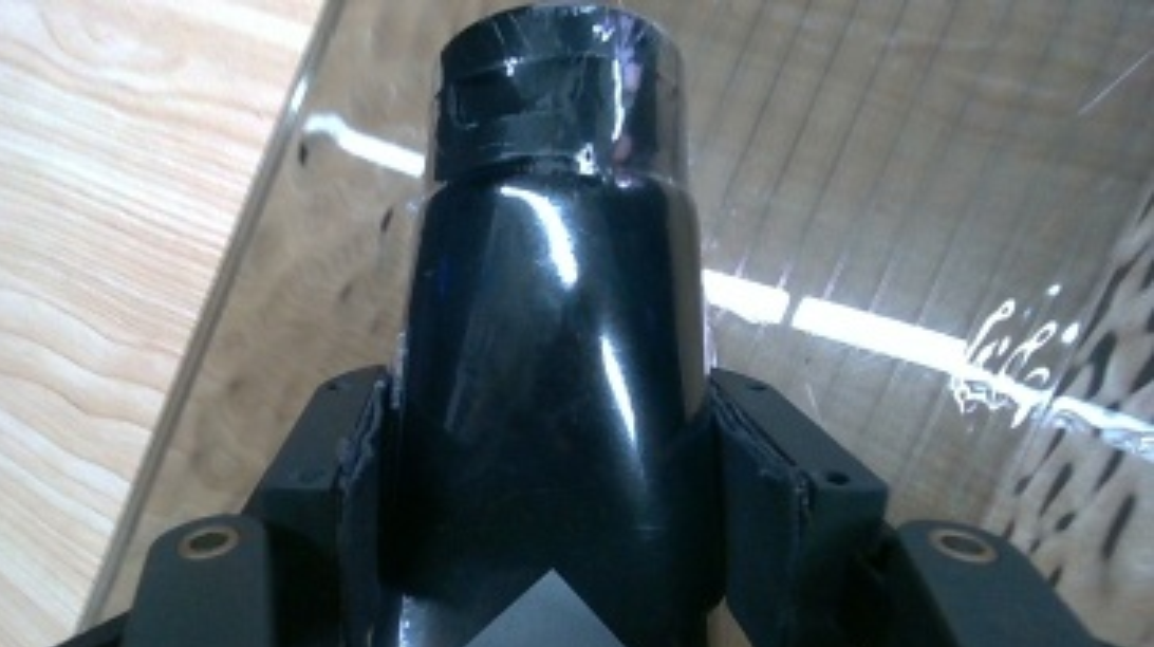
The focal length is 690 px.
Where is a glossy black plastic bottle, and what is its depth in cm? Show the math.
Position in the image: (550, 436)
Edges: (397, 376), (704, 398)
Span in the image = sqrt((704 - 397)^2 + (398 - 376)^2) = 308 px
Actual span ≈ 3.8 cm
Distance = focal length * actual span / span in the image = 690 * 3.8 / 308 = 8.5 cm
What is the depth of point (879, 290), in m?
0.158
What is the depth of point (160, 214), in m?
0.234
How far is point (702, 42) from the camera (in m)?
0.175
